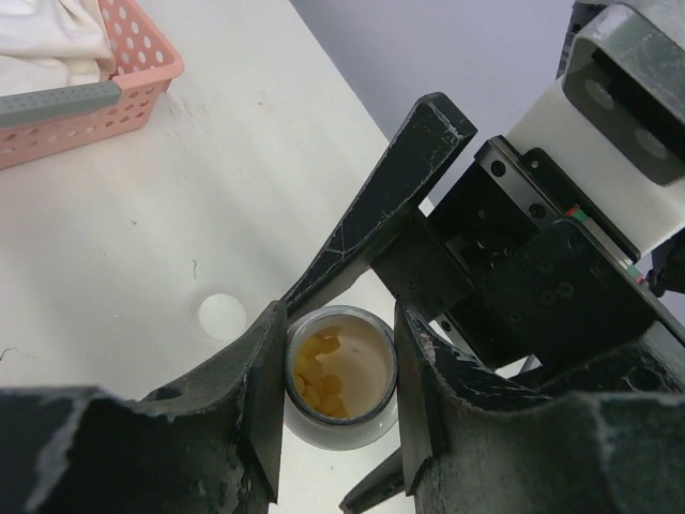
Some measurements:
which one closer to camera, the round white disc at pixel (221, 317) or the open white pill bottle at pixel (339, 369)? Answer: the open white pill bottle
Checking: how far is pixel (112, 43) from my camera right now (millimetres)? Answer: 346 millimetres
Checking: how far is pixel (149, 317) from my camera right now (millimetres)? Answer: 308 millimetres
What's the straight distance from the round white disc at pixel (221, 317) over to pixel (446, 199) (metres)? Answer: 0.233 metres
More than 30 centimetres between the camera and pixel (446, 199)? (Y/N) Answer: N
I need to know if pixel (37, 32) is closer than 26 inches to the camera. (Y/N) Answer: Y
